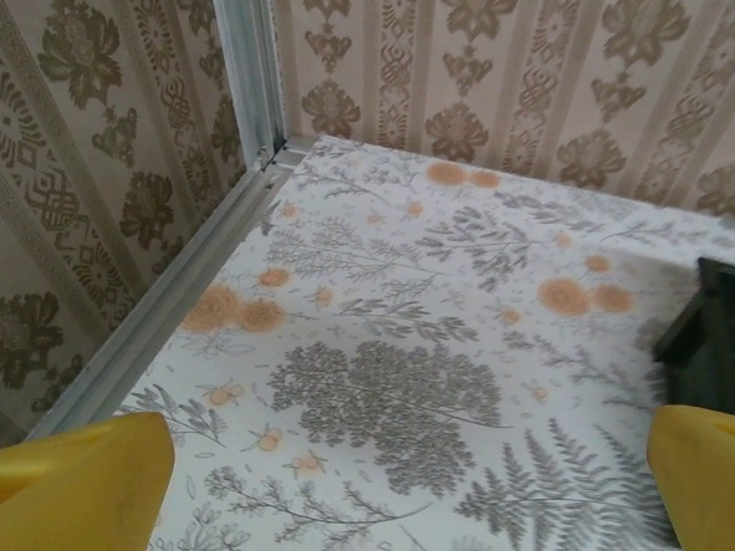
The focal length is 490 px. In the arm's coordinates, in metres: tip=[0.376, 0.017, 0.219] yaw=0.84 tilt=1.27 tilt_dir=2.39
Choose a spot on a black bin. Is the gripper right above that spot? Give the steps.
Black bin: at (734, 340)
Spot straight below the gripper: below the image
Gap right in the image ≈ 0.196 m
Gap up in the image ≈ 0.122 m
Image right, in the arm's axes = (cos(yaw), sin(yaw)) = (cos(0.84), sin(0.84)) = (0.667, 0.745)
Image up, in the arm's axes = (-sin(yaw), cos(yaw)) = (-0.745, 0.667)
Move = gap right · image right + gap up · image up = 0.196 · (0.667, 0.745) + 0.122 · (-0.745, 0.667) = (0.040, 0.227) m
New position = tip + move = (0.376, 0.017) + (0.040, 0.227) = (0.416, 0.244) m
Length of the move = √(0.040² + 0.227²) = 0.230 m
Lined up (within 0.02 m)? 0.230 ≥ 0.02, so no
